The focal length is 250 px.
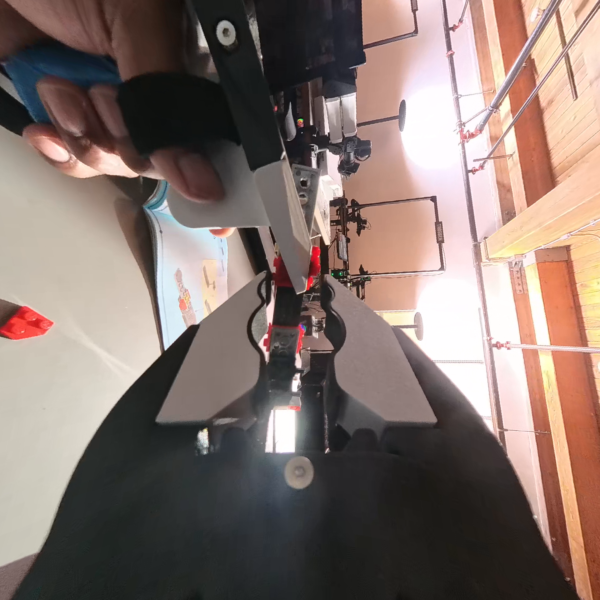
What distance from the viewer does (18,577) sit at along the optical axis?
127 mm

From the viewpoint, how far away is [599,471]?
261.6 centimetres

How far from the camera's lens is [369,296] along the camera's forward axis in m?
3.973

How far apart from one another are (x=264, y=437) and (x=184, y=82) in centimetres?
28.2

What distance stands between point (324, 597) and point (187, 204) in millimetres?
130

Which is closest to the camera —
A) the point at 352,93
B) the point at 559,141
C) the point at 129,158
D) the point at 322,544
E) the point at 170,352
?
the point at 322,544

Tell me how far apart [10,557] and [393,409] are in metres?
0.203

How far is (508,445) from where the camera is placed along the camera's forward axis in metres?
3.289

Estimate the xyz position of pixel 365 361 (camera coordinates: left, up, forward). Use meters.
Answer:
(-0.021, -0.020, 0.081)

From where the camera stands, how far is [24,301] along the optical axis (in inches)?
5.33

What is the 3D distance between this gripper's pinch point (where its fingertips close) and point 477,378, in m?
4.405

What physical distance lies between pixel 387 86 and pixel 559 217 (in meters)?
3.498

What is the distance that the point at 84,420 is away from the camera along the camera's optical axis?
0.162 metres

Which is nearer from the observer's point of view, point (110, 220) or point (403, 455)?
point (403, 455)

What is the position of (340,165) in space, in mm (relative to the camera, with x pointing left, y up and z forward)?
(-208, 686, 1284)

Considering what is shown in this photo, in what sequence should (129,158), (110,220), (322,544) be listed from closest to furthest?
(322,544)
(129,158)
(110,220)

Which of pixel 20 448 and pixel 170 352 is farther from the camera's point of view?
pixel 20 448

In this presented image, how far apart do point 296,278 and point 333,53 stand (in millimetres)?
1262

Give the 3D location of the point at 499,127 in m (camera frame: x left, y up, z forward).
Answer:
(-2.908, 2.507, 3.668)

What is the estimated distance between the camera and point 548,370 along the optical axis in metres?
2.924

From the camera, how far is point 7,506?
0.125 m

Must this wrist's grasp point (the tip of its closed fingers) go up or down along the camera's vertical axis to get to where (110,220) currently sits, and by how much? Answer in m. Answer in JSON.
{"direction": "up", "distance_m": 0.044}

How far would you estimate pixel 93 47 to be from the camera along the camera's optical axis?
3.47 inches

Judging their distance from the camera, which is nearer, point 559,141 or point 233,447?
point 233,447

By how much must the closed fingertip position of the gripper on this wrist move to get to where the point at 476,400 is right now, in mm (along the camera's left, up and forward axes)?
(-2490, -1428, 3399)

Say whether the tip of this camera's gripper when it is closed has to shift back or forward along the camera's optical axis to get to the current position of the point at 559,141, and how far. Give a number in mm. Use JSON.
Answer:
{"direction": "forward", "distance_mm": 2836}

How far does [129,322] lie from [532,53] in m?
5.472
